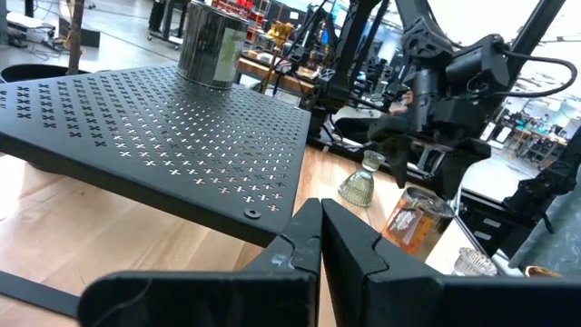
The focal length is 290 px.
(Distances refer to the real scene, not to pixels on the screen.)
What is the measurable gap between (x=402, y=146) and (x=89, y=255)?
0.42 m

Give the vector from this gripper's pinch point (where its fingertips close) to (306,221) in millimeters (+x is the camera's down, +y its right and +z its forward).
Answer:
(-3, -6, -25)

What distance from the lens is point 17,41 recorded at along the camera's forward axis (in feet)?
9.18

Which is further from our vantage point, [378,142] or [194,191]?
[378,142]

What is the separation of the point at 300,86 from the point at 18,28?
314.2 centimetres

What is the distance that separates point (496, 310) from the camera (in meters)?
0.04

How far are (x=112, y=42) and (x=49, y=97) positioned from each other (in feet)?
13.33

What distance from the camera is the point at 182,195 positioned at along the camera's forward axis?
16.6 cm

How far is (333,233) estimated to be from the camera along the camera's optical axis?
8.1 cm

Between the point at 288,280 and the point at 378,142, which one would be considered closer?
the point at 288,280

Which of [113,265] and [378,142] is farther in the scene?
[378,142]

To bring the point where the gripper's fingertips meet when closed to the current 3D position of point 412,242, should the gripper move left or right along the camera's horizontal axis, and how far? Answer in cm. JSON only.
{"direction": "right", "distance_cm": 15.6}

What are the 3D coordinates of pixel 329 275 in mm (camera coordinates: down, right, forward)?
(33, 11, 90)

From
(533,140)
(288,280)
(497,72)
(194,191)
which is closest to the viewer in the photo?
(288,280)

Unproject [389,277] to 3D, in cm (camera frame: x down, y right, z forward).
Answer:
(2.1, 1.8, 5.5)

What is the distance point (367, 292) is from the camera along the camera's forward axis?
0.189 feet

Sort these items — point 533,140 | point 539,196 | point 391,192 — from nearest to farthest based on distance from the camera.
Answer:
1. point 391,192
2. point 539,196
3. point 533,140

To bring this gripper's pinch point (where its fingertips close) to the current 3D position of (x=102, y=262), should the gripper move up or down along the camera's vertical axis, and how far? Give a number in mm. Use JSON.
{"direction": "down", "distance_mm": 73}

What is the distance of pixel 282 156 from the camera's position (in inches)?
10.10

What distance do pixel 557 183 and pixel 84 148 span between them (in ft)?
3.81

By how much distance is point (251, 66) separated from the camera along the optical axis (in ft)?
4.93

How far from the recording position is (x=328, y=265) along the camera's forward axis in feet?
0.29

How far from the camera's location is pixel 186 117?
0.26m

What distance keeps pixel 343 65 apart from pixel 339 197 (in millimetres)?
310

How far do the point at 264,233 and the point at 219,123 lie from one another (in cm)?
13.9

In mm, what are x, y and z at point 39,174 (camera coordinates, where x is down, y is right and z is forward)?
(10, -305, 351)

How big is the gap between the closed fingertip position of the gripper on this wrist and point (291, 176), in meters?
0.12
